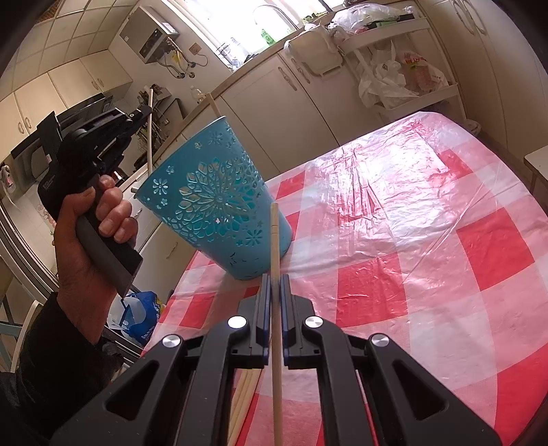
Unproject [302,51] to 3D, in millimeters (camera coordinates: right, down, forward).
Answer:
(102, -681, 586)

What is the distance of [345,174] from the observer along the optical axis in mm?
279

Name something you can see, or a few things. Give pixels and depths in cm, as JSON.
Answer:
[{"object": "blue bag", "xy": [144, 316], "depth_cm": 63.0}, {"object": "blue cut-out utensil holder", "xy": [219, 195], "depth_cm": 18.3}, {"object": "red-and-white checked tablecloth", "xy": [428, 240], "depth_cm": 13.5}, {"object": "pale wooden chopstick", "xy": [274, 237], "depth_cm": 15.2}, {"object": "trolley", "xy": [400, 69], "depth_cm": 48.1}]

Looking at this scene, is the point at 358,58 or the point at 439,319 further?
the point at 358,58

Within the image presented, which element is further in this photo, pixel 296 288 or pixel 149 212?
pixel 149 212

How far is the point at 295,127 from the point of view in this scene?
0.959 meters

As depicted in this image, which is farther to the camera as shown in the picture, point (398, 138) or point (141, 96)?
point (141, 96)

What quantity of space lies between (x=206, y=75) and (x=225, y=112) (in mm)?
699

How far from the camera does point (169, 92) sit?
1.369m

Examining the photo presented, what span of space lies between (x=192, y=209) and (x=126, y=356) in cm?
66.0

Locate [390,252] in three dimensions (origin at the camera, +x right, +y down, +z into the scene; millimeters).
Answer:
(94, 19, 154)

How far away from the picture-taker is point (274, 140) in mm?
1038

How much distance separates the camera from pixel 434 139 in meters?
0.199

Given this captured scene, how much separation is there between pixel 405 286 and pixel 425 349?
51 mm

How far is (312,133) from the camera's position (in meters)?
0.962

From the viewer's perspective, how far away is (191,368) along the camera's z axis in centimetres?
6.1

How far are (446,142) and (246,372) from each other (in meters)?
0.331

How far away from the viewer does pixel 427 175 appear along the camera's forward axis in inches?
6.94
